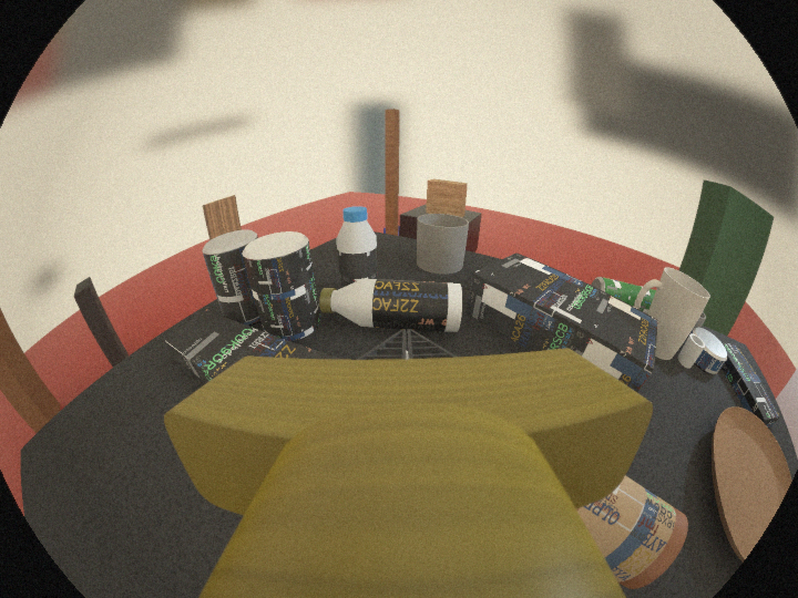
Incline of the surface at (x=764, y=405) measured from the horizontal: 1 degree
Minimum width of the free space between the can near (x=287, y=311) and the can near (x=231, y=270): 6 mm
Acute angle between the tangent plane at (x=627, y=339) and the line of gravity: 90 degrees
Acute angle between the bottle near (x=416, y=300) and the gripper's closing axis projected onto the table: 4 degrees
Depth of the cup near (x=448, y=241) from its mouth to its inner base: 75 mm
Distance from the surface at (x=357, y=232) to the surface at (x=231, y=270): 157 mm
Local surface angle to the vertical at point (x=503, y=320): 0 degrees
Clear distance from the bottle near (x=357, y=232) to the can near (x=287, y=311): 44 mm
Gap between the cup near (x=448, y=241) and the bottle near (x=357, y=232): 99 mm
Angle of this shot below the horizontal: 32 degrees
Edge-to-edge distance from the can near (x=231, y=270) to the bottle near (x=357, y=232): 99 mm
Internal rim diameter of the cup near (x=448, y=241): 81 mm
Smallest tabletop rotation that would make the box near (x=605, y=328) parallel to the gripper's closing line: 50 degrees
